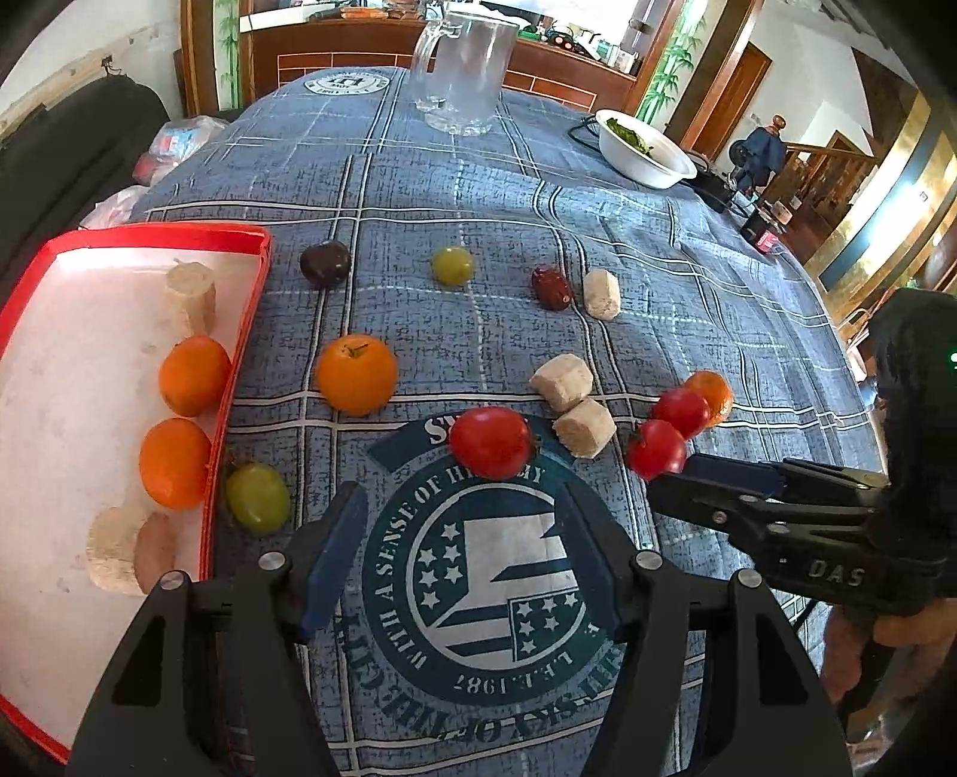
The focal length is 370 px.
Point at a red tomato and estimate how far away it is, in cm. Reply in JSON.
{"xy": [490, 441], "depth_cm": 14.5}
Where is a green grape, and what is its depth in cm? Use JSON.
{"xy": [257, 497], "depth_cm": 11.9}
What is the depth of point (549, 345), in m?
0.206
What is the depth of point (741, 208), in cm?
41.3
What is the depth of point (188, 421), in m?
0.115
